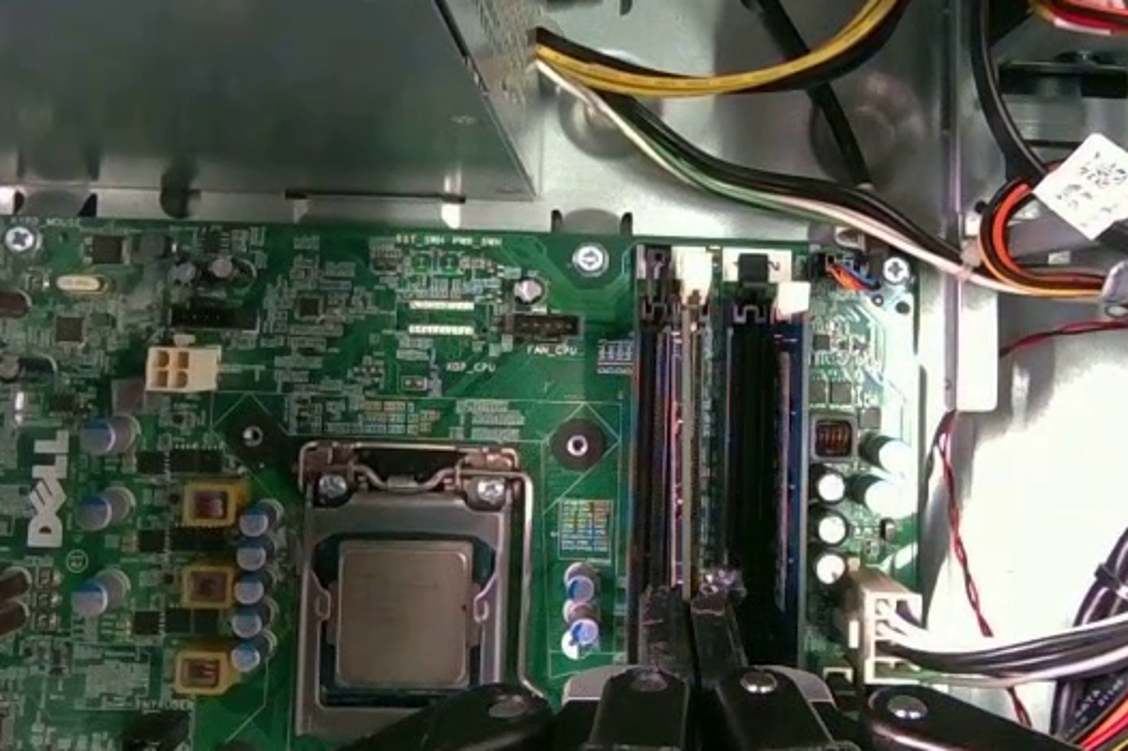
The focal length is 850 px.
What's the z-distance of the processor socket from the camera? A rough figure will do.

19 cm

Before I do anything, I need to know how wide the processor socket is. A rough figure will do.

3 cm

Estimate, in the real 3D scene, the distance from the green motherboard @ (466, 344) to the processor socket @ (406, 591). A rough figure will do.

6 cm

